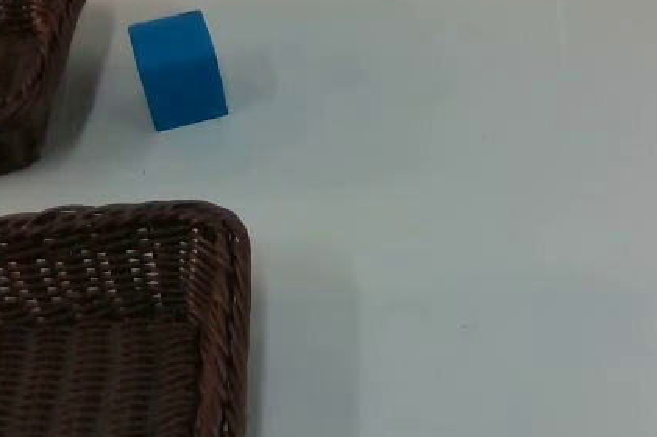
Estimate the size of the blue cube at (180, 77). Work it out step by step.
True size: about 6.7 cm
Opposite edges: (165, 18), (192, 124)
Size in the image = sqrt((192 - 165)^2 + (124 - 18)^2) = 109 px
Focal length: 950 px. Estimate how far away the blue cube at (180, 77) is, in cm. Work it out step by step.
Depth = focal length * true size / size in the image = 950 * 6.7 / 109 = 58.4 cm
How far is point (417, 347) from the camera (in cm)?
48.8
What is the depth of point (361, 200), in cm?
56.1
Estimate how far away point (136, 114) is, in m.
0.634
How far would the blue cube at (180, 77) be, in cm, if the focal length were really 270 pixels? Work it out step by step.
Depth = focal length * true size / size in the image = 270 * 6.7 / 109 = 16.6 cm
